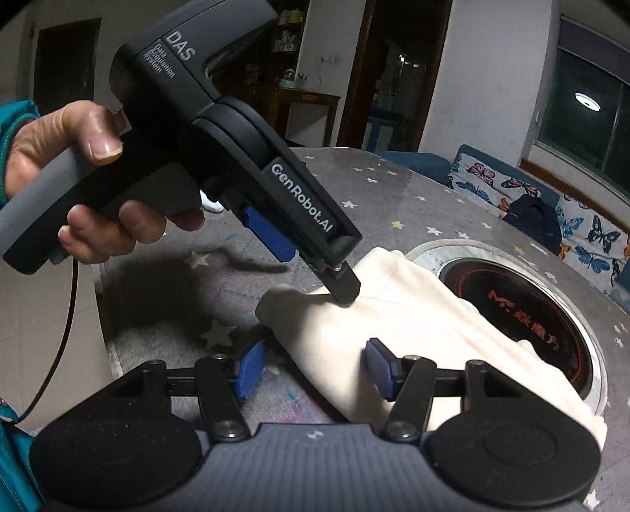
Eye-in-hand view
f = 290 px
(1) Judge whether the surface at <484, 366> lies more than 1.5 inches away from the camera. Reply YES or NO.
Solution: YES
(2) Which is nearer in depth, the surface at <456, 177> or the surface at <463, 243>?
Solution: The surface at <463, 243>
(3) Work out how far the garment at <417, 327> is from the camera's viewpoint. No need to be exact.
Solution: 8 inches
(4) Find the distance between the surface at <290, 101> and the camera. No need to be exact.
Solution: 87 inches
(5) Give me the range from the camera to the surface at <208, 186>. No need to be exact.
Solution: 5 inches
